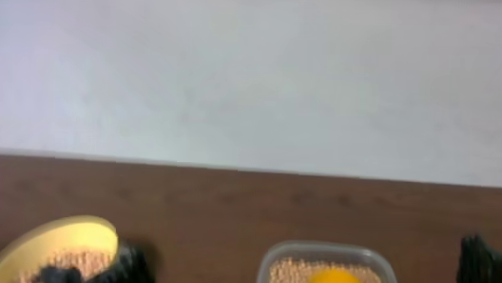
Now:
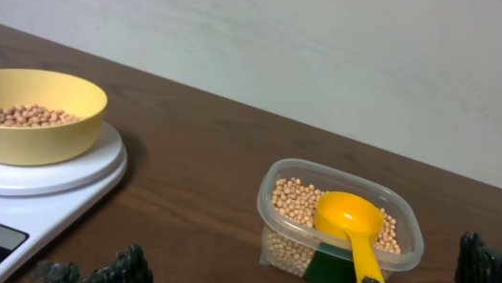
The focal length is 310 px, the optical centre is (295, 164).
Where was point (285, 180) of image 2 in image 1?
[279, 264]
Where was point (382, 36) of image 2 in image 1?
[345, 85]
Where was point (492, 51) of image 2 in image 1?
[451, 72]
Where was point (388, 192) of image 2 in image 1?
[369, 254]
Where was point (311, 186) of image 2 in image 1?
[302, 261]
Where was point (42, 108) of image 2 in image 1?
[70, 254]
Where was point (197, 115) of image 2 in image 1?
[198, 199]
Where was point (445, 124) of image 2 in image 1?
[426, 144]
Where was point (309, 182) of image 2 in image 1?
[300, 257]
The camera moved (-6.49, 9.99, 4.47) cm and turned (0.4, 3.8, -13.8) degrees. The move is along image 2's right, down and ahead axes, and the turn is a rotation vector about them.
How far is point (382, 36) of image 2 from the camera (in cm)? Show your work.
In image 1: (345, 85)
Lens distortion: small
With the camera's turn undone = (345, 85) rotated by (-0.4, -3.8, 13.8) degrees = (341, 100)
Parallax in y = 100 - 36 = 64 px
Pixels from centre = 100 - 164 = -64 px
Depth = (focal length * move down - pixels from centre * move ahead) / parallax = (310 * 9.99 - (-64) * 4.47) / 64 = (3096.9 - (-286.08)) / 64 = 3382.98 / 64 = 52.9 cm
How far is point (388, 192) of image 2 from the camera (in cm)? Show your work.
In image 1: (369, 254)
Lens distortion: small
With the camera's turn undone = (369, 254) rotated by (-0.4, -3.8, 13.8) degrees = (324, 268)
Parallax in y = 268 - 192 = 76 px
Pixels from centre = 268 - 164 = 104 px
Depth = (focal length * move down - pixels from centre * move ahead) / parallax = (310 * 9.99 - 104 * 4.47) / 76 = (3096.9 - 464.88) / 76 = 2632.02 / 76 = 34.6 cm
